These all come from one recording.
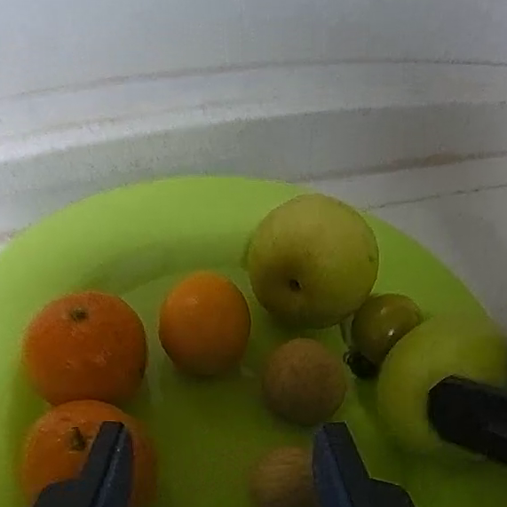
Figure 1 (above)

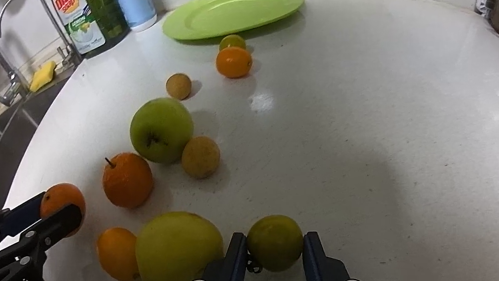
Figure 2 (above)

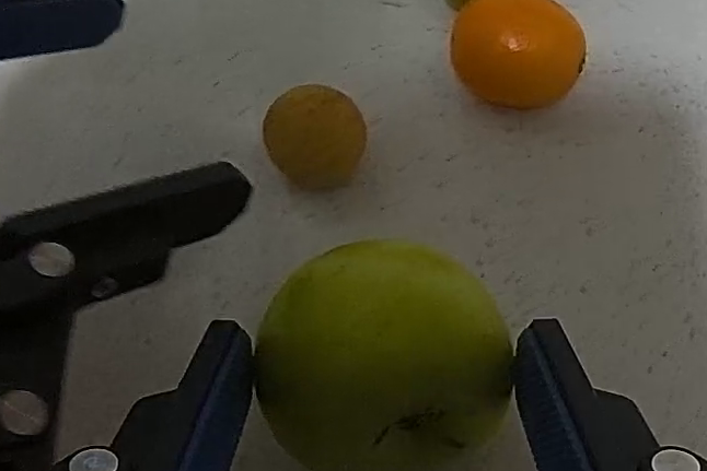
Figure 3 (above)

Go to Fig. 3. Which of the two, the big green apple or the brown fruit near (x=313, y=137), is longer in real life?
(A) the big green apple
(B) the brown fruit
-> (A)
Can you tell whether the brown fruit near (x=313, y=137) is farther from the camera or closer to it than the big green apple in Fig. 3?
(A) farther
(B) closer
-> (A)
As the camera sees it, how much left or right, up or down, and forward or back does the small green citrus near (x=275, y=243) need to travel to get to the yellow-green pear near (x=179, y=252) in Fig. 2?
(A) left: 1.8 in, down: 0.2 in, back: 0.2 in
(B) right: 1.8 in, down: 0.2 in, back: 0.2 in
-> (A)
